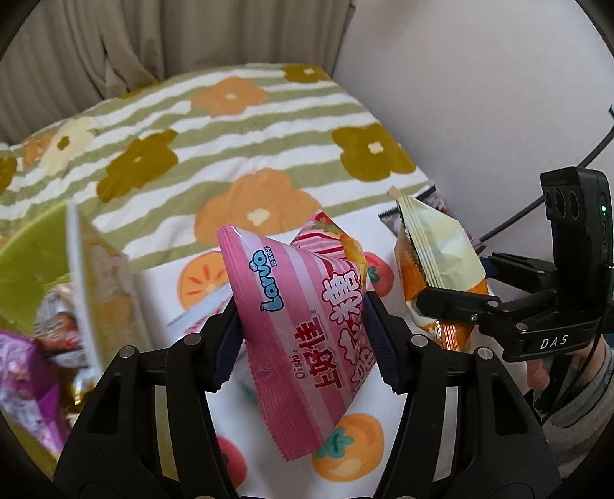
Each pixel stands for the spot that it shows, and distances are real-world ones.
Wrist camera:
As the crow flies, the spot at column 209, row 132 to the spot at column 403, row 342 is 74.2 cm.
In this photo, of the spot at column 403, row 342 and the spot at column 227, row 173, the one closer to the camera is the spot at column 403, row 342.
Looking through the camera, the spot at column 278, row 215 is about 54.1 cm away.
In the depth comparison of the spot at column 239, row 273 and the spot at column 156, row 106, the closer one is the spot at column 239, row 273.
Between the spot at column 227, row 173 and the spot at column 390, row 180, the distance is 45.1 cm.
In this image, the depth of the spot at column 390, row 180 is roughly 64.9 cm.
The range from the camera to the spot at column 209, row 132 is 63.4 cm.
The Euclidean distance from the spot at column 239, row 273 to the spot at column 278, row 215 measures 45.1 cm.
